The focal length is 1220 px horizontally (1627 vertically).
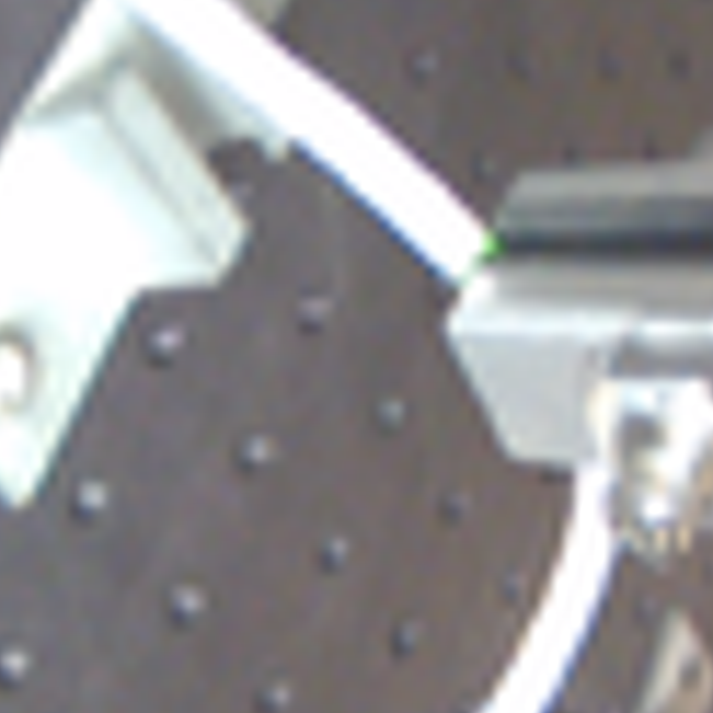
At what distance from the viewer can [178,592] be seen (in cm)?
21.1

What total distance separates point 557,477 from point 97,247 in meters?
0.13

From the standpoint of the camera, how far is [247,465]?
0.22 m

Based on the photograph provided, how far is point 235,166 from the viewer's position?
22.0 cm

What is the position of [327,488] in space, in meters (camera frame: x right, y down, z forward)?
(-0.005, 0.019, 0.233)

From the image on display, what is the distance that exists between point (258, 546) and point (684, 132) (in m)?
0.16

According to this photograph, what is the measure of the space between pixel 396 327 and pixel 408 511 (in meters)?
0.03

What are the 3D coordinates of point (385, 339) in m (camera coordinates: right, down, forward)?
(0.006, -0.003, 0.244)

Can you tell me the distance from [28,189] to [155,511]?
0.156 ft

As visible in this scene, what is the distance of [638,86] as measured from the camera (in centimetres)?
30.7

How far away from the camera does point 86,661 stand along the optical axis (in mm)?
197

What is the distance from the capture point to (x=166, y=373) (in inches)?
8.25

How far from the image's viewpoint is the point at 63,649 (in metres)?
0.19

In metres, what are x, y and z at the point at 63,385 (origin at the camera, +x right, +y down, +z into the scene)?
(-0.047, 0.004, 0.193)

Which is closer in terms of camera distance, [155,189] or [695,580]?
[155,189]

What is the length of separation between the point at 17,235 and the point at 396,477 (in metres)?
0.09

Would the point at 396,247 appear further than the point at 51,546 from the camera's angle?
Yes

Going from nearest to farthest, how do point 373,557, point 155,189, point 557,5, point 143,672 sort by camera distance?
point 155,189, point 143,672, point 373,557, point 557,5

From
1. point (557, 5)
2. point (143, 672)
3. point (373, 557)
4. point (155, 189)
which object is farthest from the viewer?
point (557, 5)

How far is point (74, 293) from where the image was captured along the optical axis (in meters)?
0.19

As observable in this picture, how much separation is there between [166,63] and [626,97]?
0.14 metres

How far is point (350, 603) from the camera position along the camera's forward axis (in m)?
0.24
